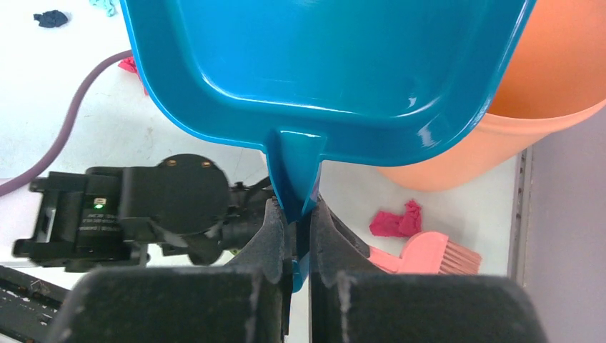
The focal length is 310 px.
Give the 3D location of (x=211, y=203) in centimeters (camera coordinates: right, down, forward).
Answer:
(-6.3, 2.1, 20.8)

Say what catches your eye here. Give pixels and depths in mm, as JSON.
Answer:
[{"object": "green light", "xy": [96, 204], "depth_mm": 239}, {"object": "orange bucket", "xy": [543, 93], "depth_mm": 350}, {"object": "blue dustpan", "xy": [321, 65], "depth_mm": 115}]

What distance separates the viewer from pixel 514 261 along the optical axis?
0.438 metres

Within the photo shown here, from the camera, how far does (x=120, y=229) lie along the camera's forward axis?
0.242 m

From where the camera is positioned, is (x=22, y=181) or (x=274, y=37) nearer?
(x=274, y=37)

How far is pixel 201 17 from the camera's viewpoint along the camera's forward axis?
0.365ft

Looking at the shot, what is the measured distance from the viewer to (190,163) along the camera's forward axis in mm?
212

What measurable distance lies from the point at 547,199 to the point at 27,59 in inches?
36.90

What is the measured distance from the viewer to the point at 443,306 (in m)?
0.031

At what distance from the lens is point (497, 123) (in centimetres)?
25.3

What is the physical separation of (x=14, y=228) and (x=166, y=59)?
0.643ft

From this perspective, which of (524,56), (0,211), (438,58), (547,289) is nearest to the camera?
(438,58)

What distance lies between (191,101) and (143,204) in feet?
0.350

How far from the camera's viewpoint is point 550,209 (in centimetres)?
43.8

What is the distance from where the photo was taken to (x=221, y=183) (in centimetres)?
21.4

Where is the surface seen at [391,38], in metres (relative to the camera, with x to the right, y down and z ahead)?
(0.030, -0.046, 0.107)

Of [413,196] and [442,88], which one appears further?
[413,196]

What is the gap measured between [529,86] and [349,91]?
0.371m
